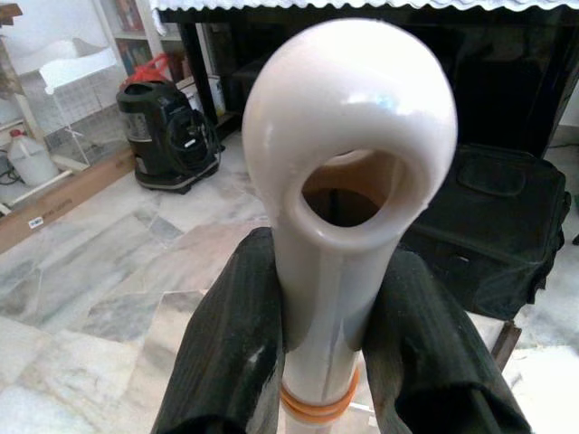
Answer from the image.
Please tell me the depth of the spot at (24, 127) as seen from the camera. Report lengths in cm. 157 cm or so.
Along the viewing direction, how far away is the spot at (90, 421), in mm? 811 mm from the camera.
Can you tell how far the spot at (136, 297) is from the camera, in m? The depth is 1.06 m.
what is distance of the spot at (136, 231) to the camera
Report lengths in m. Depth: 1.30 m.
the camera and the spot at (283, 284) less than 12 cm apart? yes
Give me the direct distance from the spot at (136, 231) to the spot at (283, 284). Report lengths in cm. roughly 135 cm
